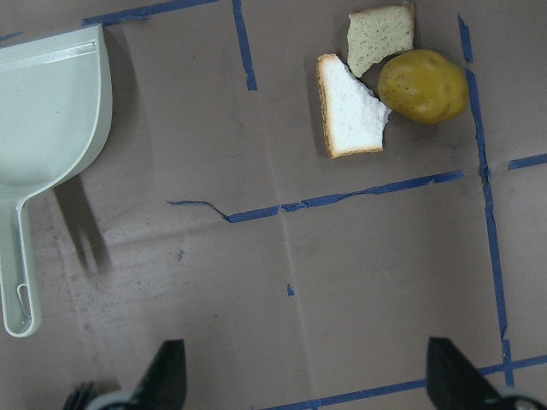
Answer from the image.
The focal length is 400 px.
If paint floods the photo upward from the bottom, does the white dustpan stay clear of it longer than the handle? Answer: yes
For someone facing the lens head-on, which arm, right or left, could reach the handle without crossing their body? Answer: right
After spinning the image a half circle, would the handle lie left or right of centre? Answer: right
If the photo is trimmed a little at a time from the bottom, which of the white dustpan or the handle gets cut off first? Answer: the handle
